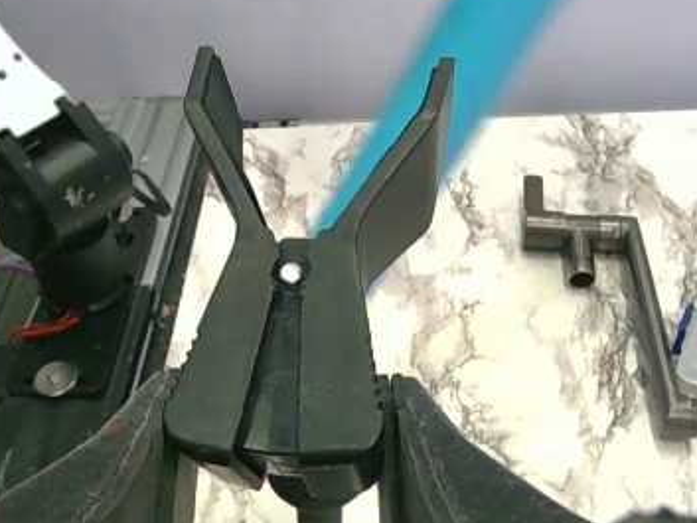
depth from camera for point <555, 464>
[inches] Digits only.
17.9
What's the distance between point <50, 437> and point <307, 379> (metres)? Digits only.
0.414
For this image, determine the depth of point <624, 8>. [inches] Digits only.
28.7
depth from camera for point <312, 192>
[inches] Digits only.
26.4
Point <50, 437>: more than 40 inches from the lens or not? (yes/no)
no
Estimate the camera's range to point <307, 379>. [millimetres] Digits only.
125
